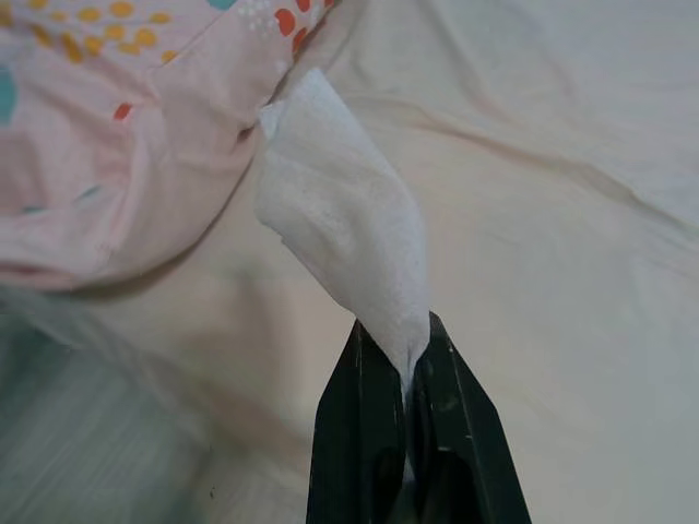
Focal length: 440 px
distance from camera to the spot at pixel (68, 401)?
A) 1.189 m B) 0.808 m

B

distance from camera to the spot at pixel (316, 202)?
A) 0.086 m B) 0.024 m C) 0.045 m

A

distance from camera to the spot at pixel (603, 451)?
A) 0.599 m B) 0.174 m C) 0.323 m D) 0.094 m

C

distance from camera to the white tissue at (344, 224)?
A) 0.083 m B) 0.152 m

A

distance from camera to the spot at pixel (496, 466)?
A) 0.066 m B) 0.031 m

A

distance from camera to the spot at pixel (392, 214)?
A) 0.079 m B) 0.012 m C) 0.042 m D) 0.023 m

A

